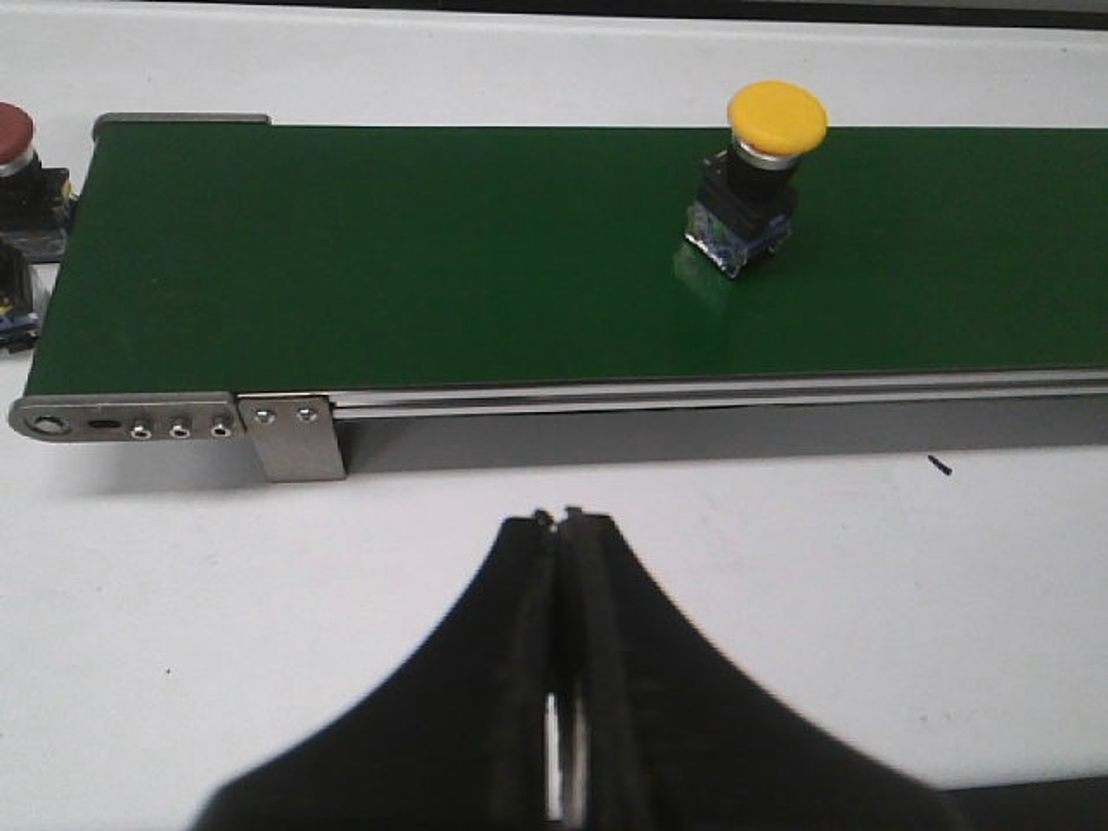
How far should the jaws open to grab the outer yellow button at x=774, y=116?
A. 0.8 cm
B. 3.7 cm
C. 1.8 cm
B.
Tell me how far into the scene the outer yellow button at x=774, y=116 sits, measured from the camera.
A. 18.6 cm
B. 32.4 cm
B.
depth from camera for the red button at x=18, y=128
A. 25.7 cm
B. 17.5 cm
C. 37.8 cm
C.
